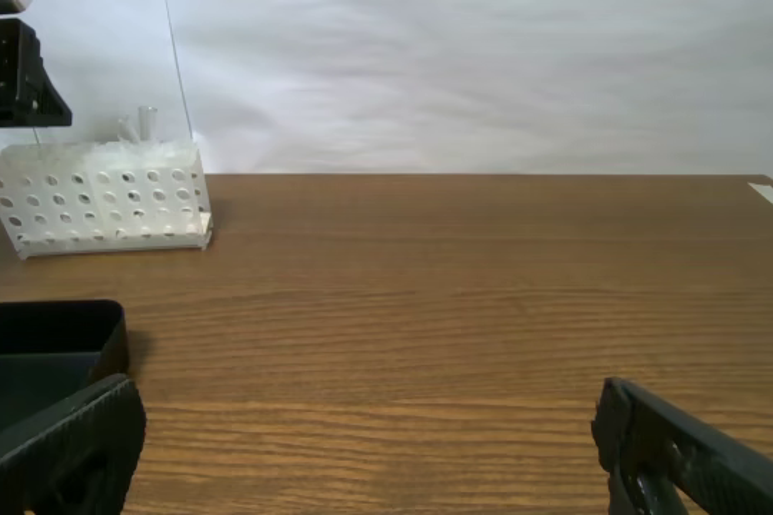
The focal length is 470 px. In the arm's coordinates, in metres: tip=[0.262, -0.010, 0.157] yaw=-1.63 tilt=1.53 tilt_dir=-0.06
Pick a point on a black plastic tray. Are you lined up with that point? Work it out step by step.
Black plastic tray: at (36, 348)
Going straight down, the gripper lands: below the image
Gap right in the image ≈ -0.241 m
Gap up in the image ≈ 0.182 m
Image right, in the arm's axes = (cos(yaw), sin(yaw)) = (cos(-1.63), sin(-1.63)) = (-0.059, -0.998)
Image up, in the arm's axes = (-sin(yaw), cos(yaw)) = (0.998, -0.059)
Move = gap right × image right + gap up × image up = -0.241 × (-0.059, -0.998) + 0.182 × (0.998, -0.059) = (0.196, 0.230) m
Goal = tip + move = (0.262, -0.010) + (0.196, 0.230) = (0.458, 0.220) m
Distance to move = √(0.196² + 0.230²) = 0.302 m
Lined up (within 0.02 m)? 0.302 ≥ 0.02, so no
